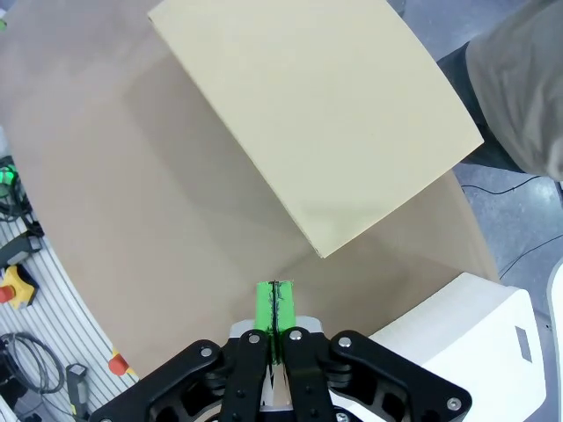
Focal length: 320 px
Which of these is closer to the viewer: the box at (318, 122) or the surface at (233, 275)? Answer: box at (318, 122)
